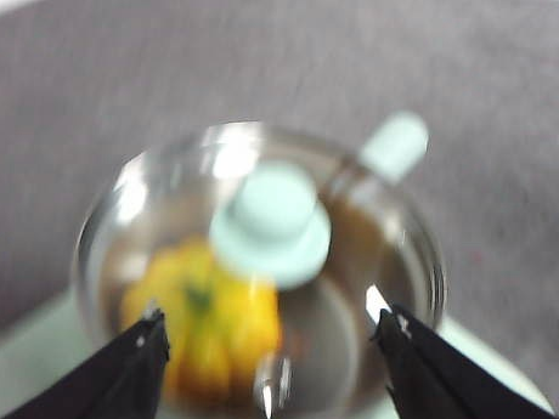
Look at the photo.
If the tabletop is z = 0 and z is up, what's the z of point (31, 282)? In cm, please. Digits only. 0
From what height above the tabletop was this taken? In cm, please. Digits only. 34
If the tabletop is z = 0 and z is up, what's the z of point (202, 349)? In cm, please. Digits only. 11
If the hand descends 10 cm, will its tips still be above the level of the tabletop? Yes
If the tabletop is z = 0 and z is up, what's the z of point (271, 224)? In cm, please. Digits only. 18
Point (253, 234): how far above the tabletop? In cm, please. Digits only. 18
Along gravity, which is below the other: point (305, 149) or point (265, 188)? point (305, 149)
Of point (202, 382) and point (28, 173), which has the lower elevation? point (28, 173)
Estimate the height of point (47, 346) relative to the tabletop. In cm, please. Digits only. 6
